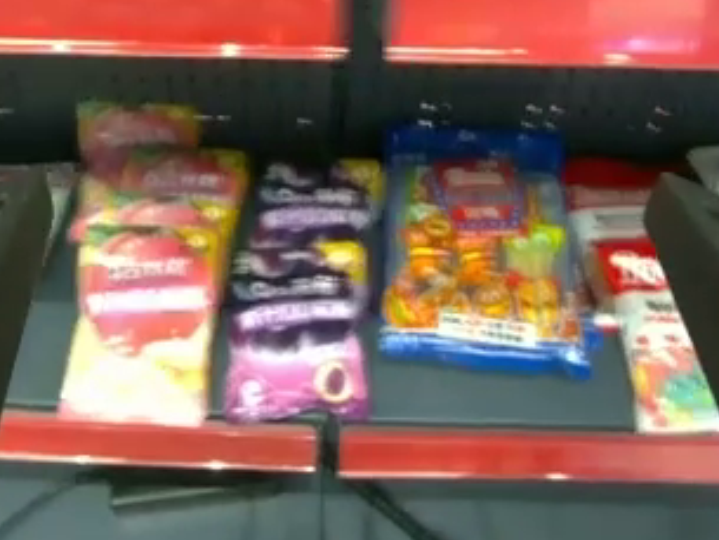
What's the depth to the point at <368, 475>? Roughly is fine.
612 mm
Measured from the camera, is the point at <515, 387> farther than the point at <371, 135>? Write 1 for yes and 0 for no.
0
how far between the point at <434, 34> and the point at <470, 156>
Roughly is fine.
437 mm
Which is further off, the point at <434, 34> or the point at <470, 156>?
the point at <470, 156>
